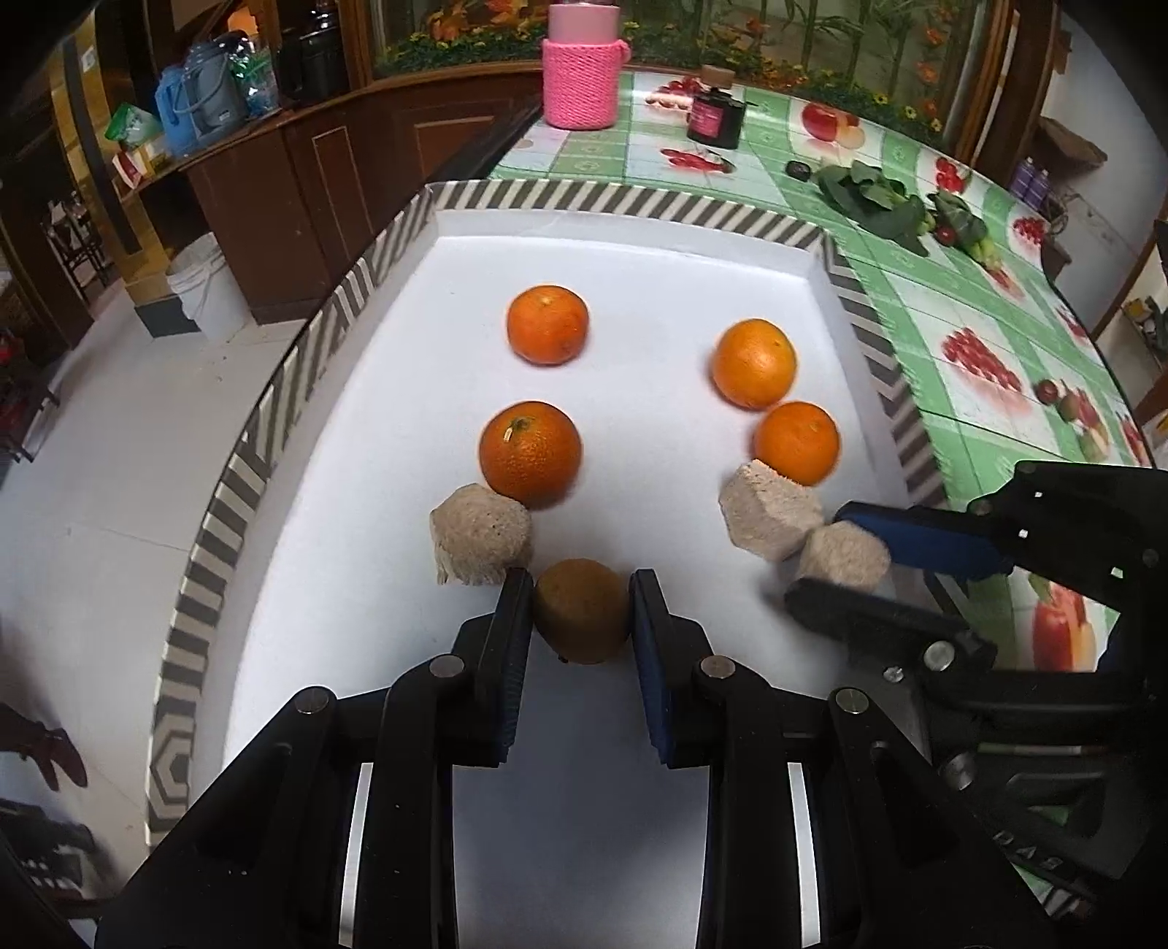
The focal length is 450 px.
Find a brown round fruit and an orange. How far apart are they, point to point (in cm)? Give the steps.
Brown round fruit: at (582, 601), depth: about 10.7 cm
Orange: at (529, 450), depth: about 12.6 cm
Difference across the image: about 4.1 cm
Depth difference = 12.6 - 10.7 = 1.9 cm
Total distance = sqrt(difference across the image^2 + depth difference^2) = sqrt(4.1^2 + 1.9^2) = 4.5 cm
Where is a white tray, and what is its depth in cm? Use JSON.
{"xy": [582, 842], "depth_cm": 9.2}
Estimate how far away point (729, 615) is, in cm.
12.7
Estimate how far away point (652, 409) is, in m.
0.17
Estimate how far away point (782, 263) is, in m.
0.21
